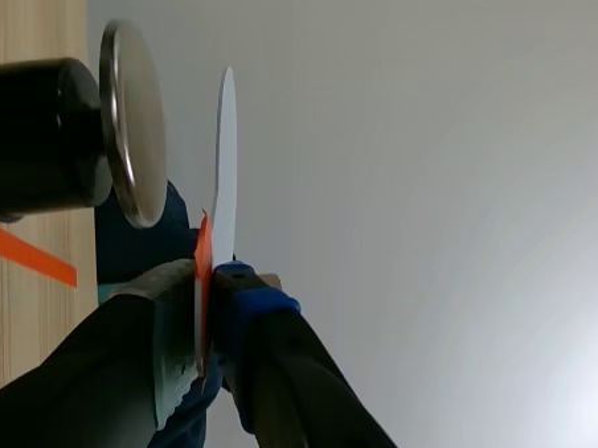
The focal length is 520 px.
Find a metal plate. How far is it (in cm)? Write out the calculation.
Pixel: (132, 124)
Opposite edges: (124, 22), (141, 227)
Size in the image = √((141 − 124)² + (227 − 22)²) = 206 px
Real size ≈ 4.8 cm
Depth = focal length × real size / size in the image = 520 × 4.8 / 206 = 12.1 cm
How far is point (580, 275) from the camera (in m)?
1.22
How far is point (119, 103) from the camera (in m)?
0.11
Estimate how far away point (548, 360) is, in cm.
136.7
